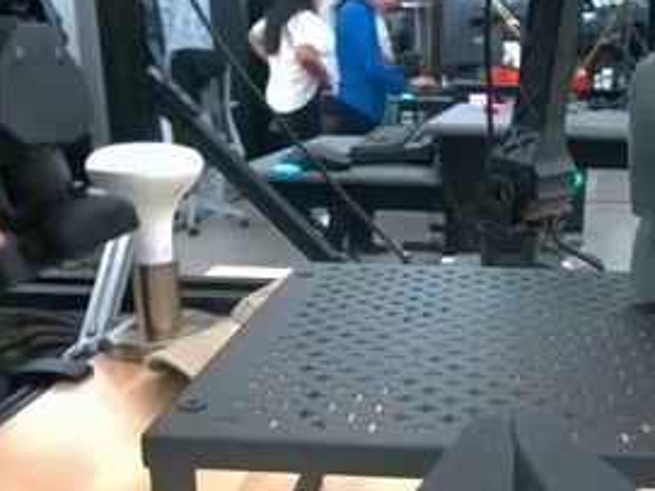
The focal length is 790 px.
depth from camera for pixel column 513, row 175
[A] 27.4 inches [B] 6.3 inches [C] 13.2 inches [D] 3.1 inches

A

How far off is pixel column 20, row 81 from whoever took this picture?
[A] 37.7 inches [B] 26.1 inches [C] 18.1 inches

C

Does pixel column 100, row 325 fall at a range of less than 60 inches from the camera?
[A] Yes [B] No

A

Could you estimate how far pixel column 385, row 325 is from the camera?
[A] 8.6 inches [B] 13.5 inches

B

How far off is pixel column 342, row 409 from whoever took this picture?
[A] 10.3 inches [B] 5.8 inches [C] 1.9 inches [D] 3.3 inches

A

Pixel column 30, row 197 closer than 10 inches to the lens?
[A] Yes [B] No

B

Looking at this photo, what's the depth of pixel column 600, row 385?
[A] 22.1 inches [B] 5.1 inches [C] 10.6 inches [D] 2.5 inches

C

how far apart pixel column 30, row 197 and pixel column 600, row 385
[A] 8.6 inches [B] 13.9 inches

B

